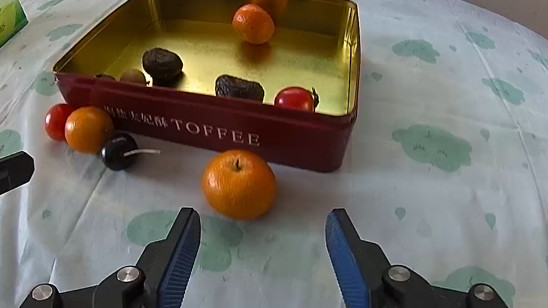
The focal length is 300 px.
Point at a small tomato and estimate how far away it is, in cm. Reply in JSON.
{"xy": [294, 98], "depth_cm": 21.2}
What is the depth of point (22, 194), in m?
0.179
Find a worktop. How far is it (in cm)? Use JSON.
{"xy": [461, 197], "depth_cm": 18.2}
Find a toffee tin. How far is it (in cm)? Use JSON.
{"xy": [214, 139], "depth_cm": 20.3}
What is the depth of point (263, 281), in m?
0.152
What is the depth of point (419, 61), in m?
0.290
